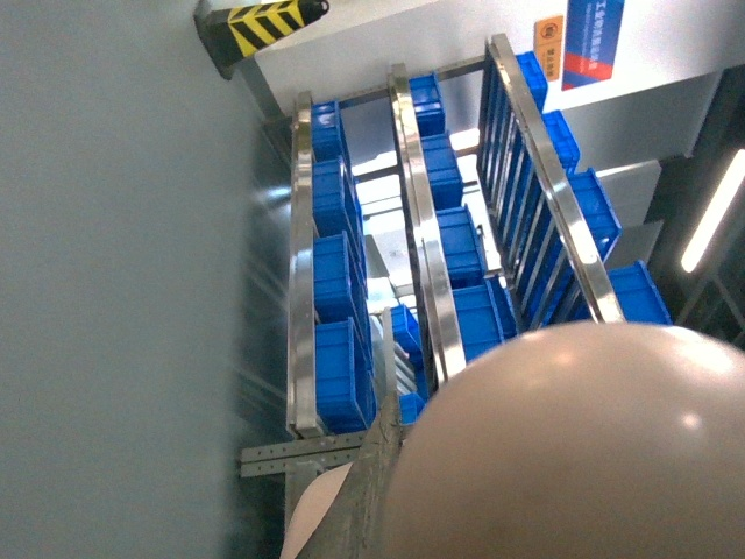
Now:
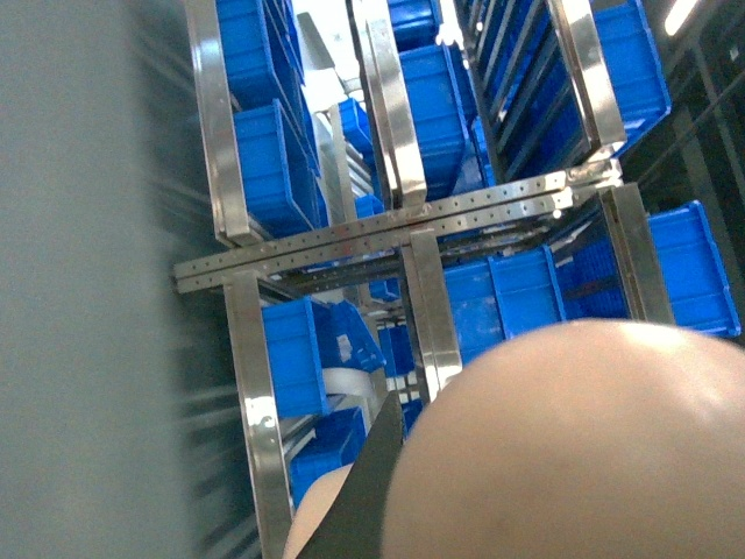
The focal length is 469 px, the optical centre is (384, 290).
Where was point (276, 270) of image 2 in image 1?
[332, 464]
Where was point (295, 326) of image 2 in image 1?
hidden
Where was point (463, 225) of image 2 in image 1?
hidden
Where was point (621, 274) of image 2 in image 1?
hidden
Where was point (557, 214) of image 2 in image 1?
hidden
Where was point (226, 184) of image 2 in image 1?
[306, 385]
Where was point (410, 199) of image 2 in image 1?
hidden
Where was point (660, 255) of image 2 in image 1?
hidden
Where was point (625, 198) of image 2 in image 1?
hidden
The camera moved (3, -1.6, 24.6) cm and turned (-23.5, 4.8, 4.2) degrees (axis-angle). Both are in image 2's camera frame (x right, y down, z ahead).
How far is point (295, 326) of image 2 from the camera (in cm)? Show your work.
In image 1: hidden, so can't triangulate
Depth by eye ≈ 138.9 cm
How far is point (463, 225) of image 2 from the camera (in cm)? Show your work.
In image 1: hidden, so can't triangulate
Depth by eye ≈ 141.6 cm
